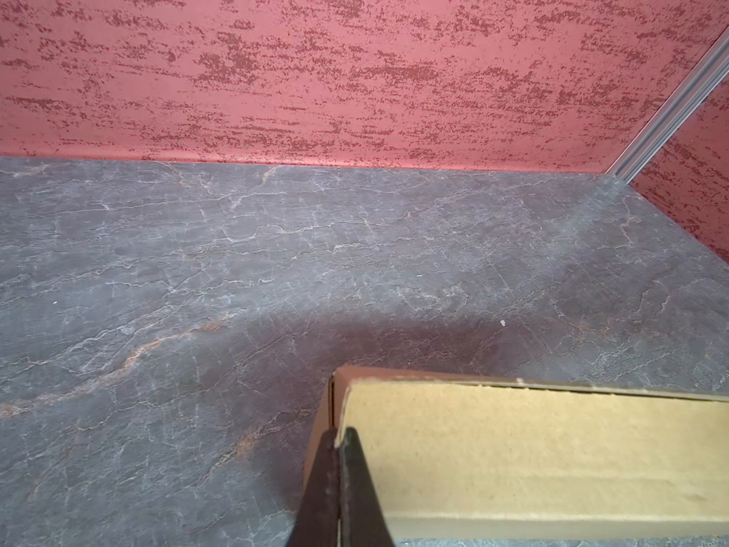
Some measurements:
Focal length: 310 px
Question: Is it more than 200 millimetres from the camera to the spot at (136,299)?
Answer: Yes.

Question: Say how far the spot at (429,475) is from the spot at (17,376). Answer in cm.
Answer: 29.5 centimetres.

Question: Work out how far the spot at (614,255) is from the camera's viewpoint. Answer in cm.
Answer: 47.4 centimetres.

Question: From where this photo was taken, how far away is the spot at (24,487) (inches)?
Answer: 6.7 inches.

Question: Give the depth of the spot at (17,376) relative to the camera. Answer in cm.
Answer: 20.4 centimetres.

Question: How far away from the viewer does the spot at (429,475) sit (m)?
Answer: 0.098 metres.

